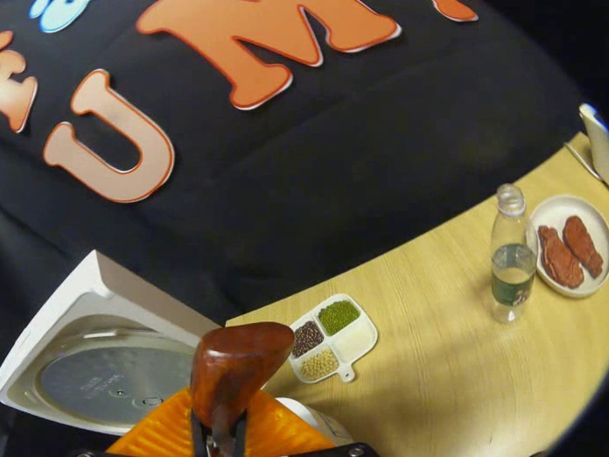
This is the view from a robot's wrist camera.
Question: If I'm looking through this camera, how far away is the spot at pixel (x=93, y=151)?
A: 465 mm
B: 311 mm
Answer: A

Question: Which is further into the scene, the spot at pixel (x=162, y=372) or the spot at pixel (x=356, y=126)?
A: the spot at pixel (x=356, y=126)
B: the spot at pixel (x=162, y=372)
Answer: A

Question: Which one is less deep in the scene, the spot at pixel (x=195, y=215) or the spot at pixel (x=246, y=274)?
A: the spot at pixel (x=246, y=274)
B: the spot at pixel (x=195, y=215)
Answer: B

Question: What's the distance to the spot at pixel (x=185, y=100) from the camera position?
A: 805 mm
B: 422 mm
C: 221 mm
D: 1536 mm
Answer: B

